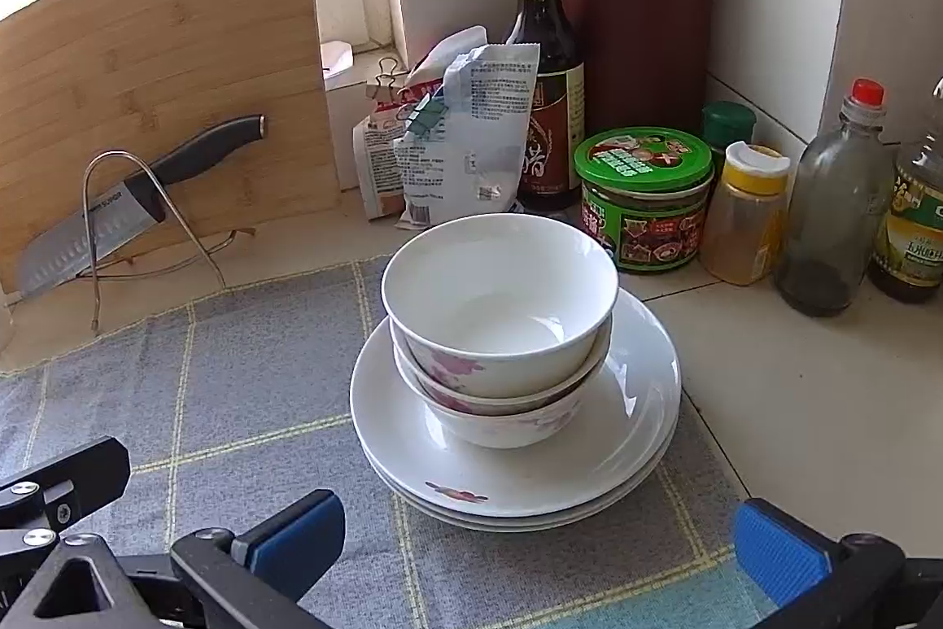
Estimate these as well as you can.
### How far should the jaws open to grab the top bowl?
103 mm

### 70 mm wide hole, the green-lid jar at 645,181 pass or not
no

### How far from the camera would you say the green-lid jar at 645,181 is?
392 mm

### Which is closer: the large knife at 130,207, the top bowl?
the top bowl

